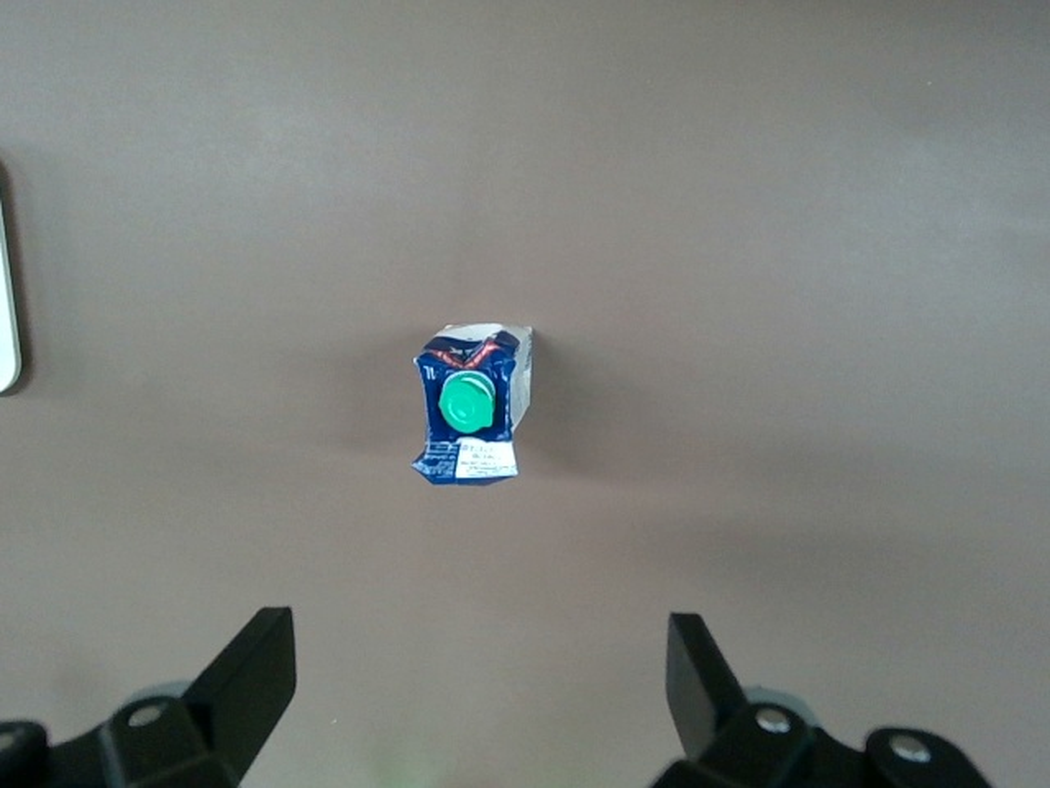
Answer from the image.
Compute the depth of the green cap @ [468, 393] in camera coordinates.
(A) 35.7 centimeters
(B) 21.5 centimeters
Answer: (A)
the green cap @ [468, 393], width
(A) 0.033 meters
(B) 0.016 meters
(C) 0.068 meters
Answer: (A)
